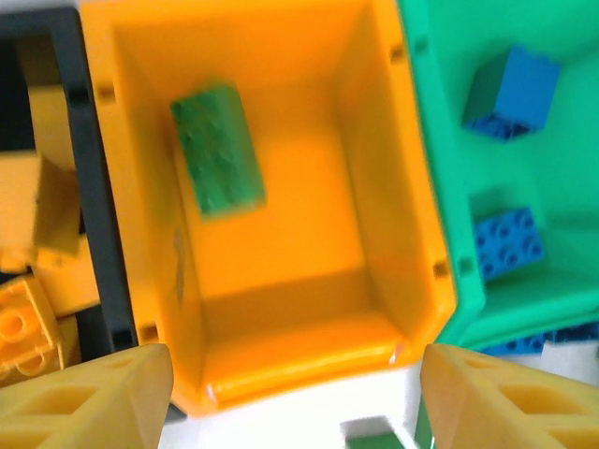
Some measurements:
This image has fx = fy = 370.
<question>The blue lego at (x=512, y=89) left of the gripper? (Y/N)</question>
<answer>N</answer>
<question>how far is the blue brick at (x=531, y=345) away from the gripper tips
(Unit: cm)</question>
<answer>18.3 centimeters</answer>
<question>fingertips—the green lego at (x=215, y=137) distance? (Unit: cm)</question>
<answer>12.2 centimeters</answer>
<question>After going 20 centimeters forward, am I still short of the blue lego at (x=512, y=89)? (Y/N)</question>
<answer>N</answer>
